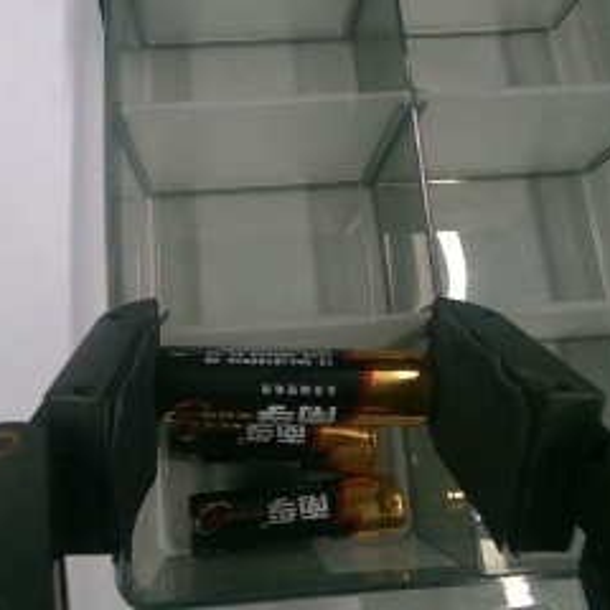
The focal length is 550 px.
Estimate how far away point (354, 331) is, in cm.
11.1
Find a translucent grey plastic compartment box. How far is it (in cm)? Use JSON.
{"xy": [379, 153], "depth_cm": 13.9}
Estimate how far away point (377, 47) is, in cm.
14.2
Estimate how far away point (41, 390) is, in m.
0.145
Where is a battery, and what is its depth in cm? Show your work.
Pixel: (275, 387)
Edges: (294, 423), (295, 349)
Size in the image = sqrt((295 - 294)**2 + (423 - 349)**2) = 74 px
Actual size ~ 1.1 cm
Distance from the camera = focal length * actual size / size in the image = 550 * 1.1 / 74 = 8.2 cm
